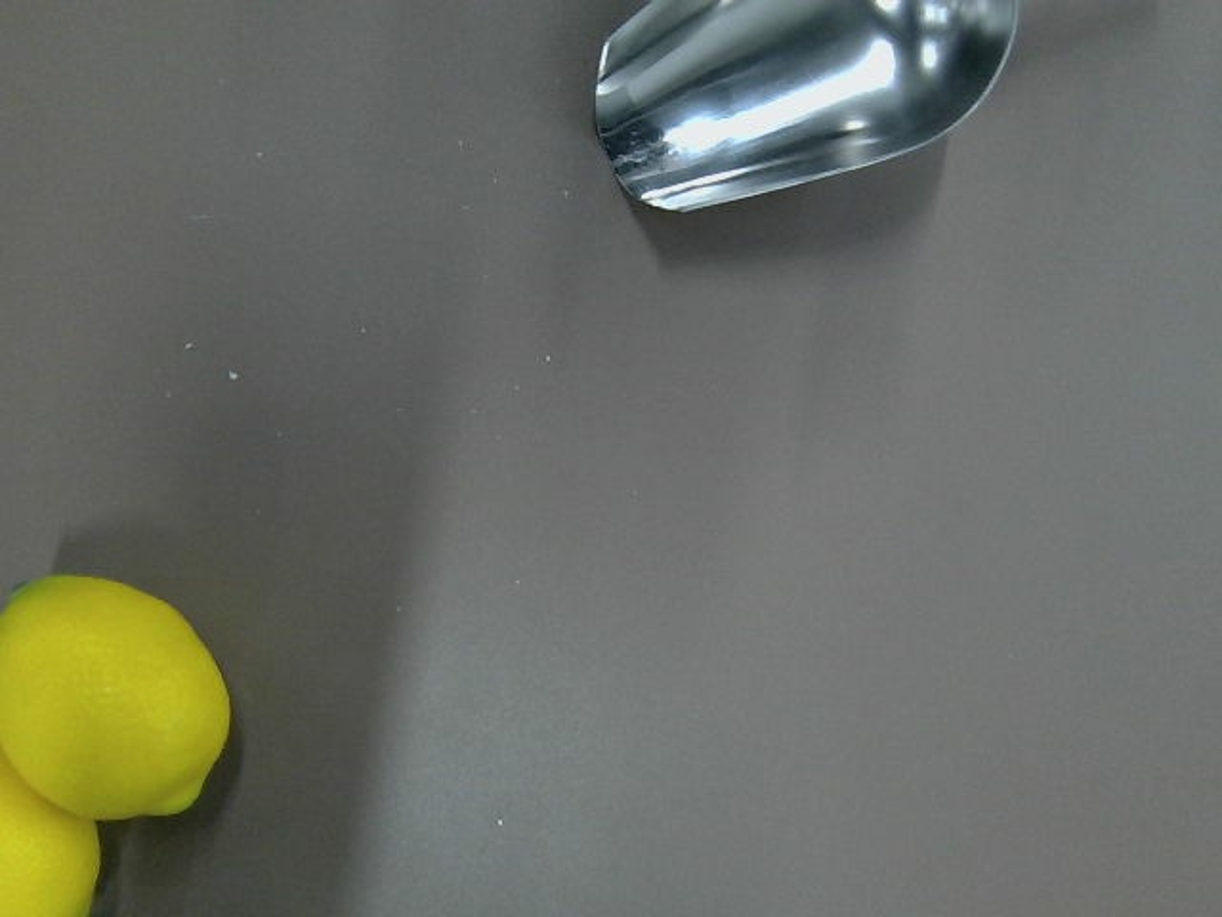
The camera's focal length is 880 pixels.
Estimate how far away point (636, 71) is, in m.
0.317
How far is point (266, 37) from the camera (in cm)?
32.7
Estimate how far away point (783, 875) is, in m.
0.348
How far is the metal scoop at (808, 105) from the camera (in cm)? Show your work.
Physical size ≈ 13.3 cm
Opposite edges: (594, 105), (978, 105)
Size in pixels = 978 - 594 = 384 px
Depth = focal length × physical size / size in pixels = 880 × 13.3 / 384 = 30.5 cm
